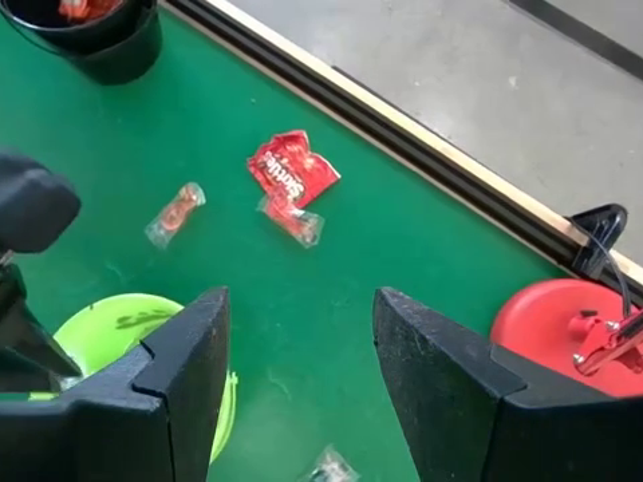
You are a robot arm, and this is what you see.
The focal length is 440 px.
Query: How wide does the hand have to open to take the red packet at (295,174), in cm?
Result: Roughly 6.3 cm
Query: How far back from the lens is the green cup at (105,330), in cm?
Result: Roughly 37.6 cm
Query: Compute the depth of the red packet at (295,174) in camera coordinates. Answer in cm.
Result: Roughly 45.1 cm
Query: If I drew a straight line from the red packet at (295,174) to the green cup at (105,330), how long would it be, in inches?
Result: Roughly 9.3 in
